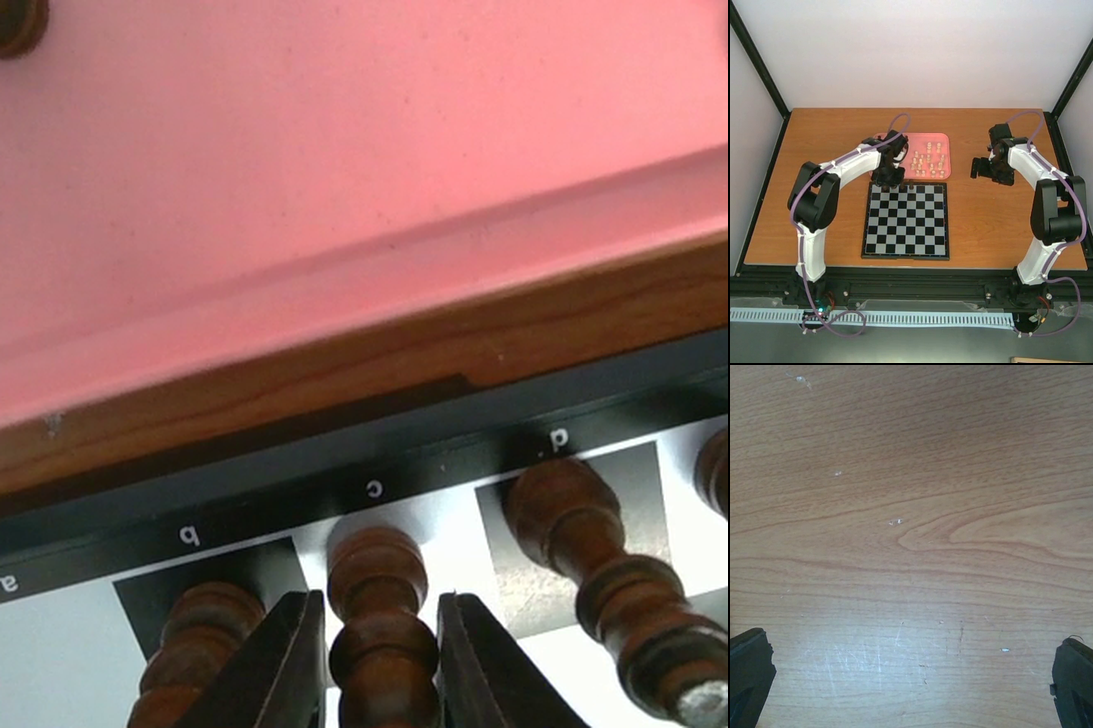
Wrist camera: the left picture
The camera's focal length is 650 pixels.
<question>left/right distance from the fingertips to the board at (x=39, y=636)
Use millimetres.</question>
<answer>left 59</answer>
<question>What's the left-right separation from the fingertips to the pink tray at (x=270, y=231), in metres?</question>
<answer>left 0.019</answer>
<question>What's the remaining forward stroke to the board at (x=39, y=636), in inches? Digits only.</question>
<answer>0.4</answer>
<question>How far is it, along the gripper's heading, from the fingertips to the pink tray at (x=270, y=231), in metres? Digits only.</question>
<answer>0.038</answer>
